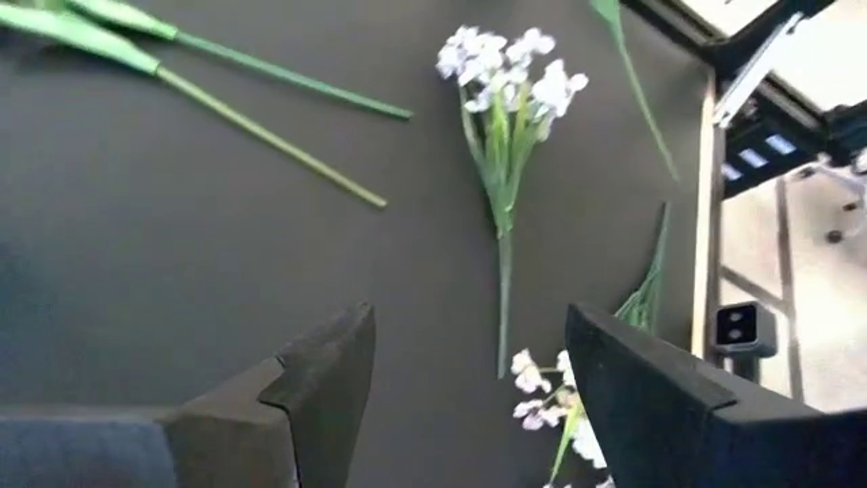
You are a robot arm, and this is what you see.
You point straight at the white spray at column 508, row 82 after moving 5.5 cm to the right and 6.1 cm up.
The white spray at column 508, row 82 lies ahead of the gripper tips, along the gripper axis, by 33.4 cm.
